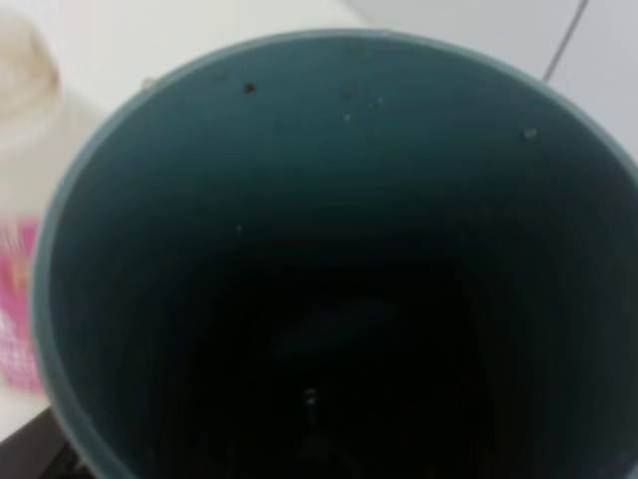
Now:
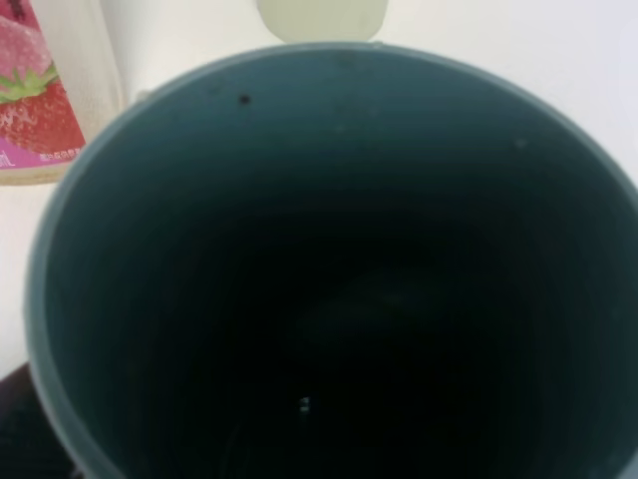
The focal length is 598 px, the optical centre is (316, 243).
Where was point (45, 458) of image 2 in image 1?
on the gripper
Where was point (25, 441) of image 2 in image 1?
on the gripper
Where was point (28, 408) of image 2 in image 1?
on the gripper
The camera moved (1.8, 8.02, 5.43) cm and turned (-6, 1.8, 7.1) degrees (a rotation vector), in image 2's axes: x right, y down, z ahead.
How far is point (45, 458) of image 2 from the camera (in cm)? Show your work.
In image 1: it moves with the camera, so can't triangulate
Depth by eye ≈ 9.1 cm
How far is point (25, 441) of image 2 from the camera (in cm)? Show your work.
In image 1: it moves with the camera, so can't triangulate
Depth by eye ≈ 8.6 cm
